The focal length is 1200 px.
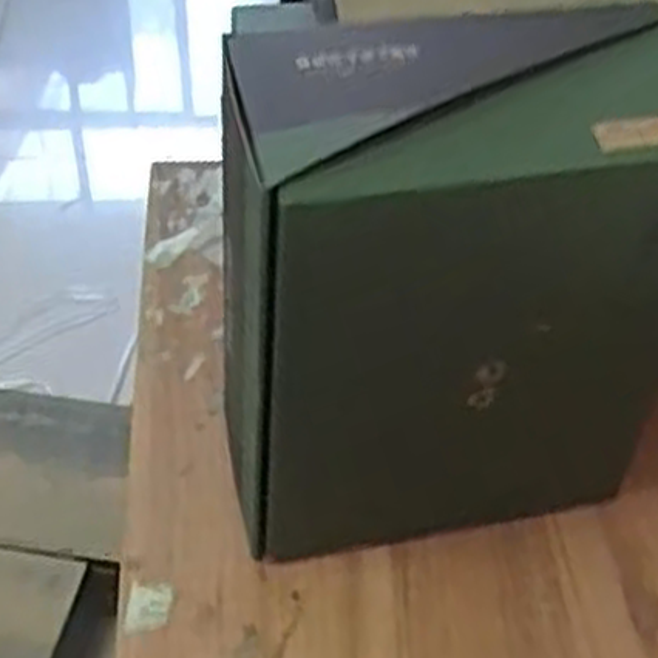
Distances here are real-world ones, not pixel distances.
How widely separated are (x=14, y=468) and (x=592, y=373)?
1128mm

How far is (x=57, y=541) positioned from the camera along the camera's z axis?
1.54 metres

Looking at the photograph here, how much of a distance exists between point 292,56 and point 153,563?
1.172ft

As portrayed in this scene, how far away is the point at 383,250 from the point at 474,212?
0.162ft

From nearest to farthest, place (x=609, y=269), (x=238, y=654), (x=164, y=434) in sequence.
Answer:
(x=609, y=269) < (x=238, y=654) < (x=164, y=434)

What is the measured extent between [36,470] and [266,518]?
93.8cm

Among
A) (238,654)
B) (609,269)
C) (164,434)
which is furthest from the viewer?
(164,434)

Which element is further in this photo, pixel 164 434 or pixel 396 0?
pixel 164 434

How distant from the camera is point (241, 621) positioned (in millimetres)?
774

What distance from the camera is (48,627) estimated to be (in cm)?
146.2

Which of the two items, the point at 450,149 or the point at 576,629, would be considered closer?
the point at 450,149

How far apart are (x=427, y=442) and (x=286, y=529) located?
0.12 meters

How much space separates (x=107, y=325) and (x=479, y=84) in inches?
56.47

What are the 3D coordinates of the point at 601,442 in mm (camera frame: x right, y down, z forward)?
(174, 72, 768)

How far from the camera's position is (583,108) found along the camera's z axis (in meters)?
0.61

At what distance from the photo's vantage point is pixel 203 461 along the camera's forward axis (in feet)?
2.80

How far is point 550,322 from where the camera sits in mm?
669

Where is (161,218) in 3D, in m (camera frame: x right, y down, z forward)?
(-0.150, -0.099, 1.077)

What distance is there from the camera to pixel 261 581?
2.595ft

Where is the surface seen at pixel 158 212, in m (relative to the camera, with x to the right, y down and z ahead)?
(-0.154, -0.105, 1.086)

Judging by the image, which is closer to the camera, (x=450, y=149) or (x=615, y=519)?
(x=450, y=149)

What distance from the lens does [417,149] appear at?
0.58 metres

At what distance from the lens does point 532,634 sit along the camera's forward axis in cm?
76.8
